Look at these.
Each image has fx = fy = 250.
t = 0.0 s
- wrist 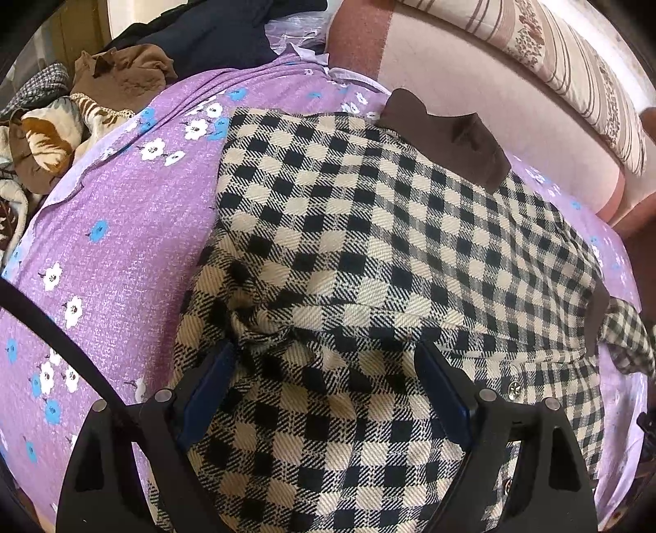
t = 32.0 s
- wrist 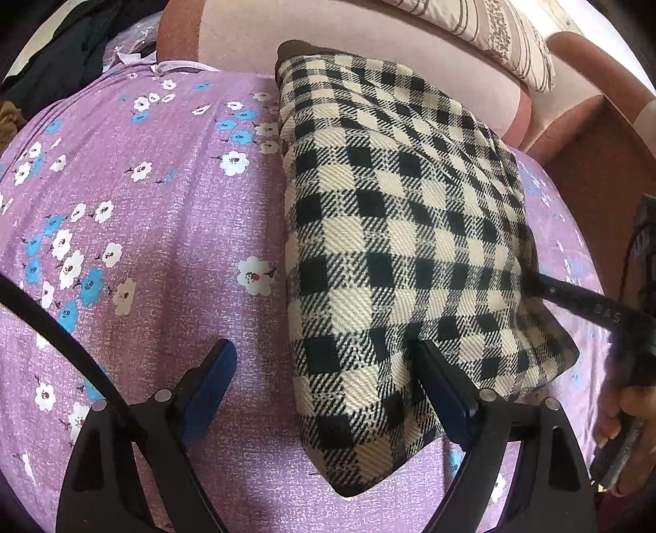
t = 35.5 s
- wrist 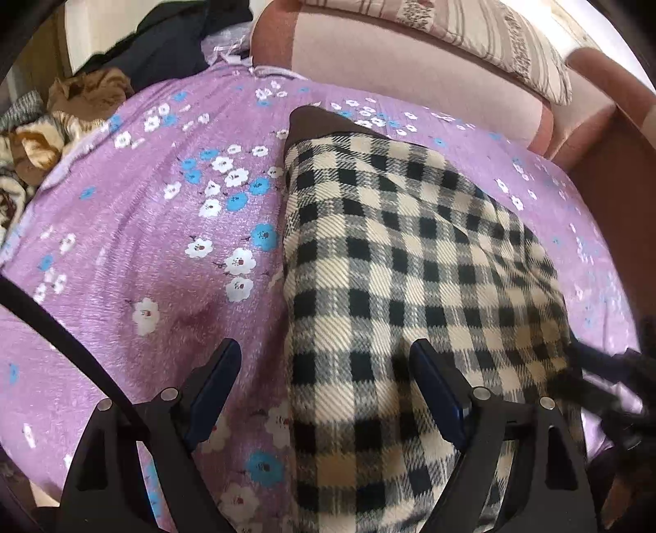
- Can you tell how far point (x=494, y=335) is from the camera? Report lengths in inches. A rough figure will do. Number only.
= 5
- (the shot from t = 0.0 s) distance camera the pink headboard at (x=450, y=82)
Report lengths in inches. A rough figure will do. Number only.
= 11
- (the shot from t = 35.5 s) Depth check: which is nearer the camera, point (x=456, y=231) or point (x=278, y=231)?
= point (x=456, y=231)
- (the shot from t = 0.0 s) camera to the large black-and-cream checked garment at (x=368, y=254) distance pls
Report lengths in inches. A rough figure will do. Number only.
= 5
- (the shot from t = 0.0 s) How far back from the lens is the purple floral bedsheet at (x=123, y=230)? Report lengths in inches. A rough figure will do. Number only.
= 6
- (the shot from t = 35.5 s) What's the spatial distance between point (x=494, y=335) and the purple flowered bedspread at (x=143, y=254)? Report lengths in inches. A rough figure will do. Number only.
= 10
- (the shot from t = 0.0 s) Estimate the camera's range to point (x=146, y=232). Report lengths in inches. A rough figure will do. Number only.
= 6
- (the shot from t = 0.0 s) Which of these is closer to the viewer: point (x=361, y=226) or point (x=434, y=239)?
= point (x=361, y=226)
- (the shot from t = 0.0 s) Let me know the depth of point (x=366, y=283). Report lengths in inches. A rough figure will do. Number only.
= 5
